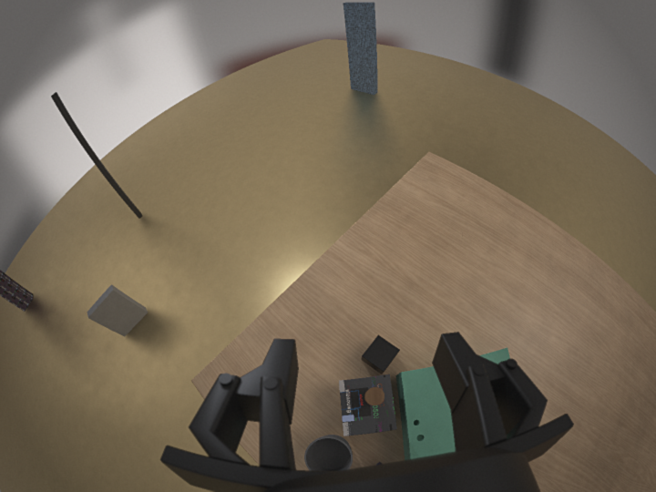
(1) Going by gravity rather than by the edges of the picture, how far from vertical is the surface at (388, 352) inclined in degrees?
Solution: 90 degrees.
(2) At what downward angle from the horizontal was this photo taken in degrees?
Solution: 55 degrees.
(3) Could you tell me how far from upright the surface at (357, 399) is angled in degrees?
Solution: 90 degrees.
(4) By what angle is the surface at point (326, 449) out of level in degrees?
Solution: 0 degrees.
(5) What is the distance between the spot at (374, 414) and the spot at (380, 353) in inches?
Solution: 3 in.
